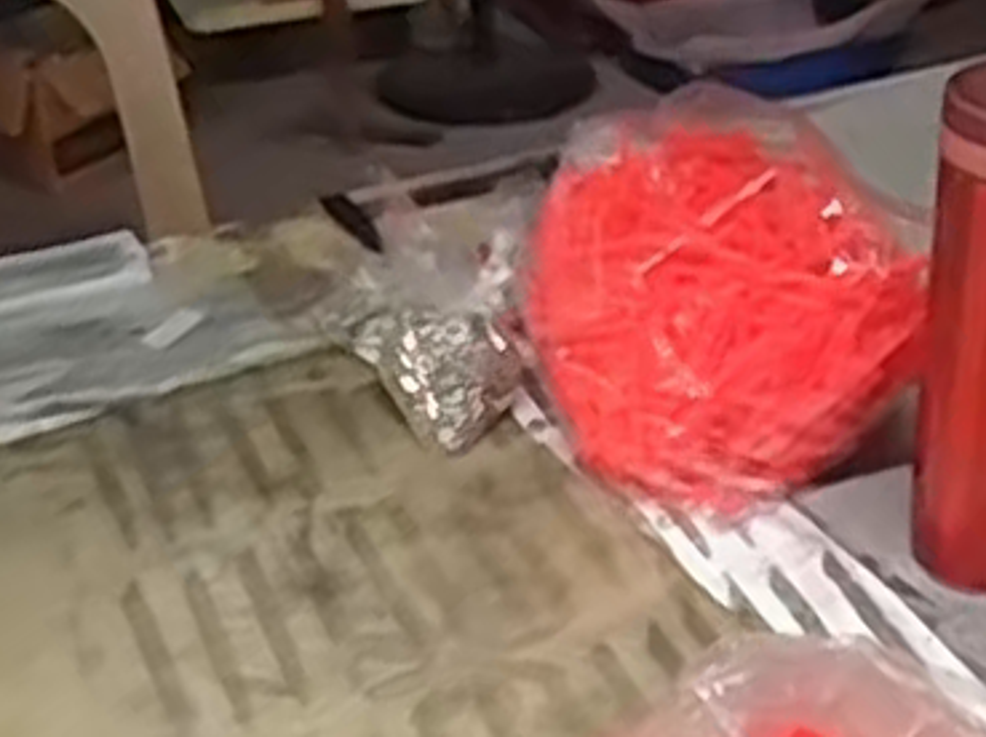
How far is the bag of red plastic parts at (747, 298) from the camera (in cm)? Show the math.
Opposite edges: (723, 84), (723, 514)
Actual span: about 18.0 cm
Span in pixels = 514 - 84 = 430 px
Focal length: about 1630 px
Depth = focal length * actual span / span in pixels = 1630 * 18.0 / 430 = 68.2 cm
